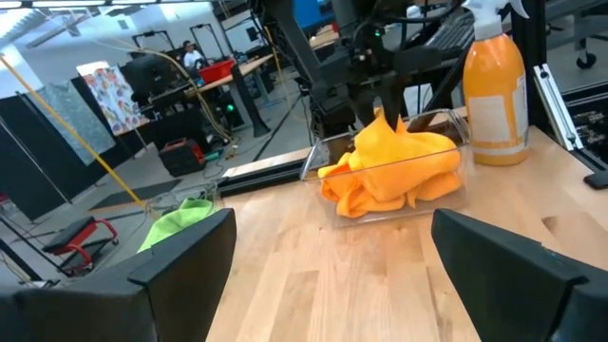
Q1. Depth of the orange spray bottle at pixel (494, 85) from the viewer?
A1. approx. 0.43 m

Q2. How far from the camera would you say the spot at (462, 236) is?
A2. approx. 0.09 m

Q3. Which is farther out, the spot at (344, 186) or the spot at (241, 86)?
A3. the spot at (241, 86)

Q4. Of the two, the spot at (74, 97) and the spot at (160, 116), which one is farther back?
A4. the spot at (74, 97)

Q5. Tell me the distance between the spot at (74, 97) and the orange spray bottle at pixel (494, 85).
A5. approx. 6.83 m

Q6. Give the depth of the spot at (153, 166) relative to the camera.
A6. approx. 5.12 m

